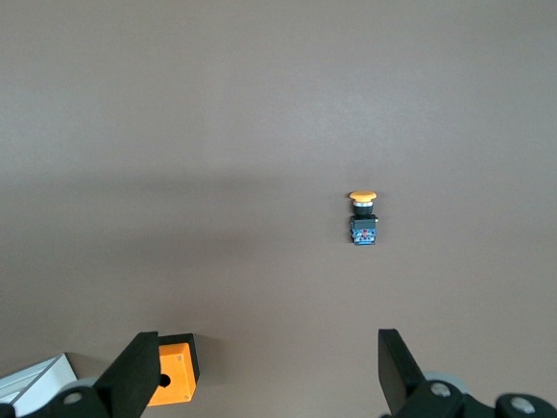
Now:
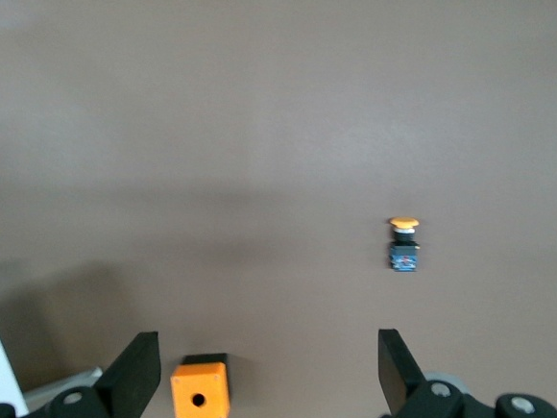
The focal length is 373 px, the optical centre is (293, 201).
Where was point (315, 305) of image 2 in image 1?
[278, 282]
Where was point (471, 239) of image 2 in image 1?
[430, 211]
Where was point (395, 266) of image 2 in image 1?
[355, 240]
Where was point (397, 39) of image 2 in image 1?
[349, 9]
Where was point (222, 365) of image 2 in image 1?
[187, 346]
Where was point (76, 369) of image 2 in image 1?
[41, 357]
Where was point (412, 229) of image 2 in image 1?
[371, 202]
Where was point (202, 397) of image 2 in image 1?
[166, 377]
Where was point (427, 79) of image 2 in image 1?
[382, 49]
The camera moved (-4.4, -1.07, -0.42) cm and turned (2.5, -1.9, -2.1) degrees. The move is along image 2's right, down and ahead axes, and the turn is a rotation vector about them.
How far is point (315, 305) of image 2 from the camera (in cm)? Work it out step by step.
Match in image 1: (278, 282)
Lens distortion: small
With the camera's turn undone = (278, 282) rotated by (-2.5, 1.9, 2.1) degrees = (287, 299)
Parallax in x = 287 - 315 = -28 px
Pixels from centre = 287 - 293 = -6 px
Depth = (focal length * move right - pixels from centre * move ahead) / parallax = (373 * (-4.4) - (-6) * (-0.42)) / (-28) = (-1641.2 - 2.52) / (-28) = -1643.72 / (-28) = 58.7 cm
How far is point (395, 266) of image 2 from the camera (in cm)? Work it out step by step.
Match in image 1: (355, 240)
Lens distortion: small
With the camera's turn undone = (355, 240) rotated by (-2.5, 1.9, 2.1) degrees = (366, 259)
Parallax in x = 366 - 395 = -29 px
Pixels from centre = 366 - 293 = 73 px
Depth = (focal length * move right - pixels from centre * move ahead) / parallax = (373 * (-4.4) - 73 * (-0.42)) / (-29) = (-1641.2 - (-30.66)) / (-29) = -1610.54 / (-29) = 55.5 cm
